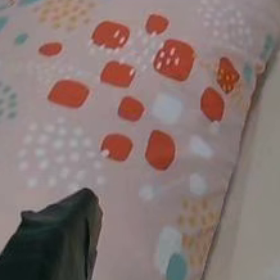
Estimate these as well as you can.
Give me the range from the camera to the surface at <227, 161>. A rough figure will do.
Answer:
44cm
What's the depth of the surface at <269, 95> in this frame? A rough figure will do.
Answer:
59cm
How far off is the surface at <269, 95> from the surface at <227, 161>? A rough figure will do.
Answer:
18cm
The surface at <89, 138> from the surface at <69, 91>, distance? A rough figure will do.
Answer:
5cm
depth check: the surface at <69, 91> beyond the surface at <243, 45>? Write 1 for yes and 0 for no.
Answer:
0
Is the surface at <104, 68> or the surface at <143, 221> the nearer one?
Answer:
the surface at <143, 221>
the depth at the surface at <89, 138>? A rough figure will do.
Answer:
38cm
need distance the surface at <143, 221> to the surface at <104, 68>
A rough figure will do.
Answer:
14cm
